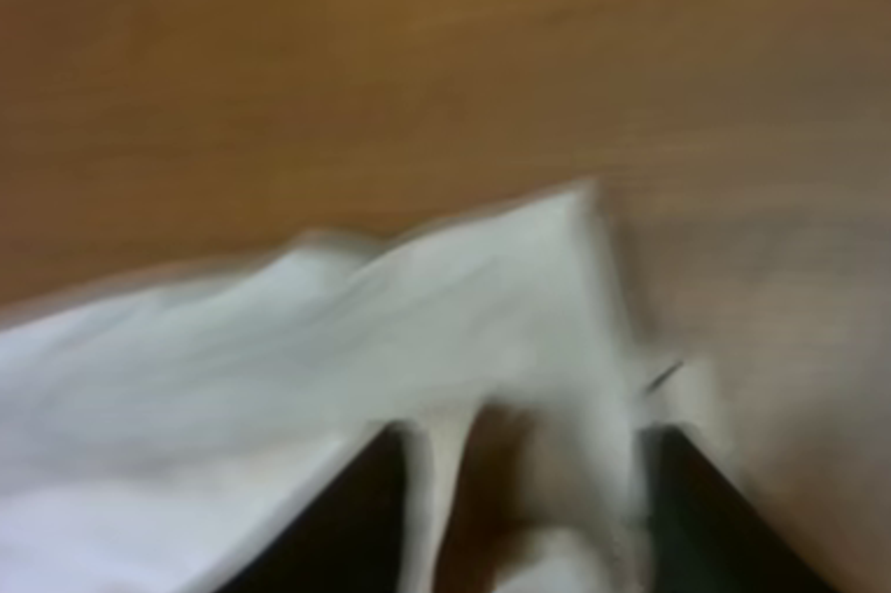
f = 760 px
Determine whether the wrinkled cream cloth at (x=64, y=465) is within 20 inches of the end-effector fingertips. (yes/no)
yes
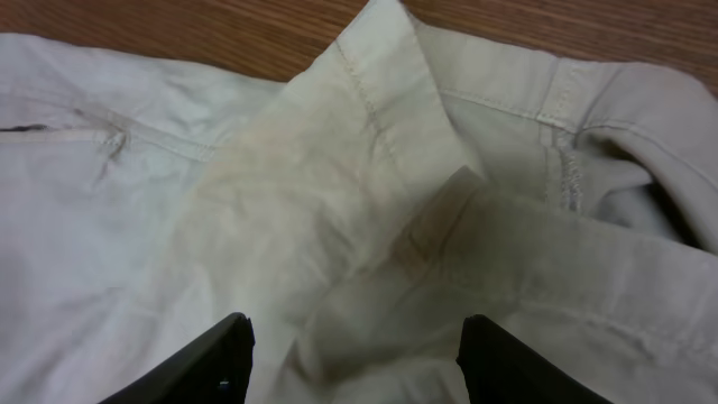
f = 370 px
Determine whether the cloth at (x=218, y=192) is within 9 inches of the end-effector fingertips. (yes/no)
yes
